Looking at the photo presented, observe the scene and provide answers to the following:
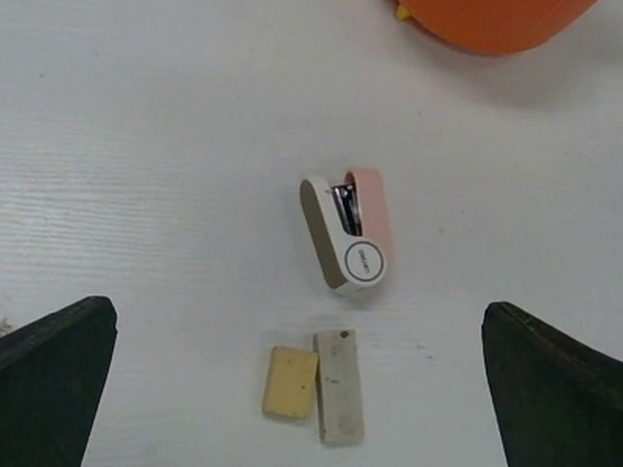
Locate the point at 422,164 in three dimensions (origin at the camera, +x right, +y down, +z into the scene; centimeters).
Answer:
(6.5, -4.1, 35.7)

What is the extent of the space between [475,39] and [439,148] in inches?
2.63

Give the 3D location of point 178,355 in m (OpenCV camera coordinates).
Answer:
(-0.064, 0.058, 0.291)

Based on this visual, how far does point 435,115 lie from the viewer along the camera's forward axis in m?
0.369

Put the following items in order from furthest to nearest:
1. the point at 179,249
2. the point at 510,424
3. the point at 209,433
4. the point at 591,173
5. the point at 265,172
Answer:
the point at 591,173 → the point at 265,172 → the point at 179,249 → the point at 209,433 → the point at 510,424

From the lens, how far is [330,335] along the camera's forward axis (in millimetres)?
303

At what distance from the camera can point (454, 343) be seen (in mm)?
331

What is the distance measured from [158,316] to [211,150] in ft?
0.302

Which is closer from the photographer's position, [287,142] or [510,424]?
[510,424]

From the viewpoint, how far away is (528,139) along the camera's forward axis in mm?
384

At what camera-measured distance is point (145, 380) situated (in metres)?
0.284

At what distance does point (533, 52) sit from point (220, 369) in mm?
291

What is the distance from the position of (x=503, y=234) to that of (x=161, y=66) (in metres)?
0.217

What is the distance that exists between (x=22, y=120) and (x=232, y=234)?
0.118 meters

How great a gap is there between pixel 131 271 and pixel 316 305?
0.094 metres

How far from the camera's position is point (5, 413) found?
3.88 inches

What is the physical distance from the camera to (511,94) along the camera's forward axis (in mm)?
390

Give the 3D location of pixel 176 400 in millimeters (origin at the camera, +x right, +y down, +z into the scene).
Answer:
(-63, 79, 285)

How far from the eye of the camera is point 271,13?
0.358 m

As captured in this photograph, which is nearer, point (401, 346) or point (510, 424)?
point (510, 424)

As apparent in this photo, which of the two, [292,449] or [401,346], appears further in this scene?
[401,346]

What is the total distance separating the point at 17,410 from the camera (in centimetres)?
10.3

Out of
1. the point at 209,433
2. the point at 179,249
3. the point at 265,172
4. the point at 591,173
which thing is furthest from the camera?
the point at 591,173
